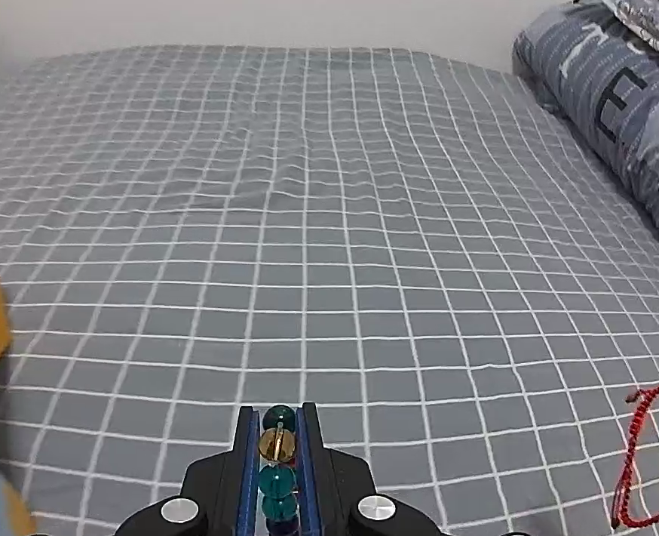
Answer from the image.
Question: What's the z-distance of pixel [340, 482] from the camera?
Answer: about 8.1 cm

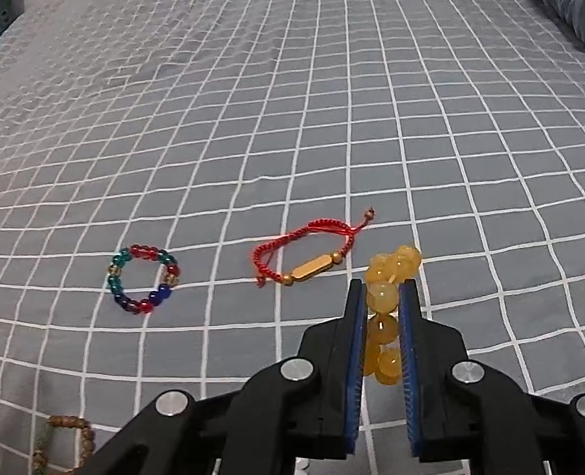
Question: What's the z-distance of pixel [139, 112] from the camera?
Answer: about 48.6 cm

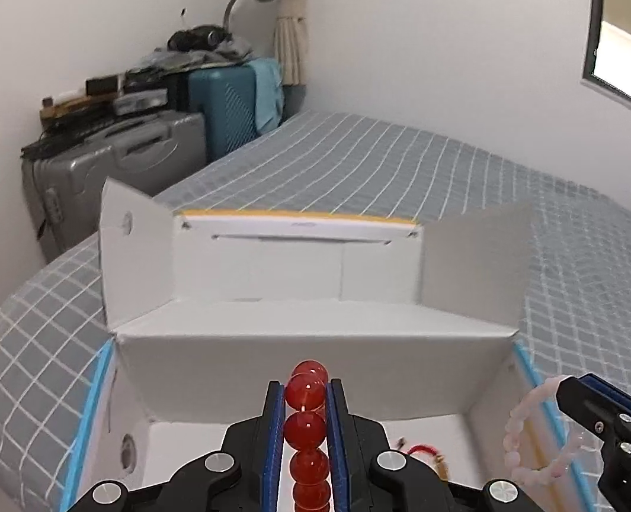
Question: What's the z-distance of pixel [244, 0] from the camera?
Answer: about 107.9 cm

